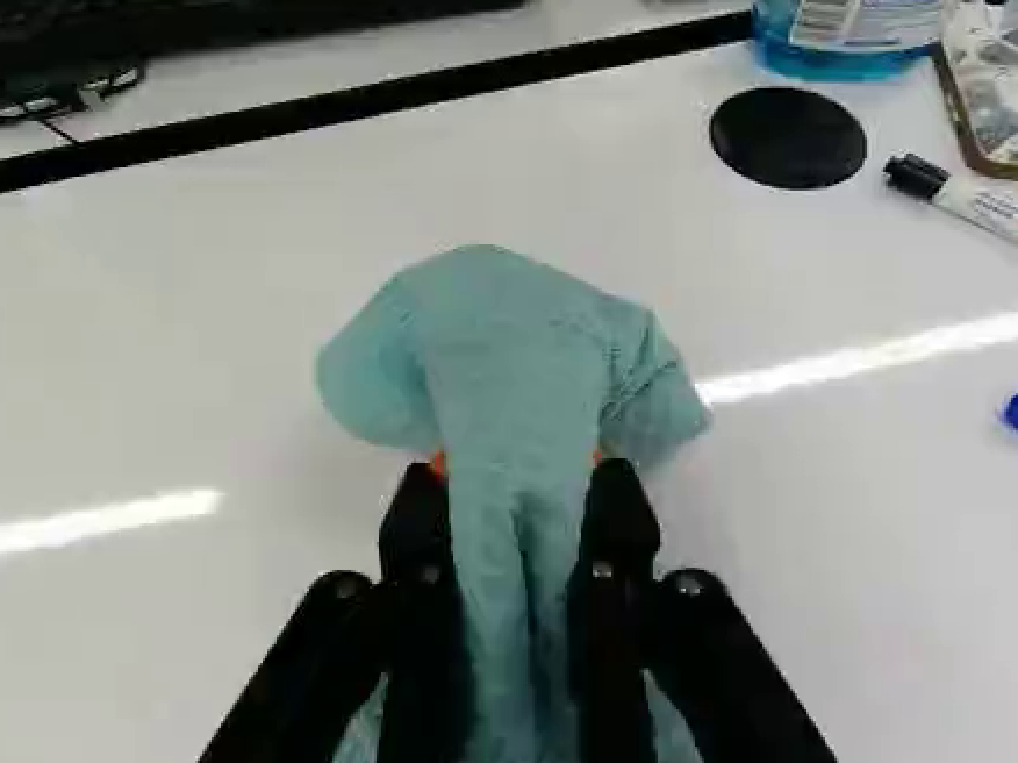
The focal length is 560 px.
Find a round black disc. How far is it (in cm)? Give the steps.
Pixel: (782, 136)
Edge pixels: (712, 139), (865, 139)
Size in pixels = 865 - 712 = 153 px
Physical size ≈ 8.9 cm
Distance = focal length · physical size / size in pixels = 560 · 8.9 / 153 = 32.6 cm
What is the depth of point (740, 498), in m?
0.227
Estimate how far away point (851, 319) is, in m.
0.265
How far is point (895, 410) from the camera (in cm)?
24.1
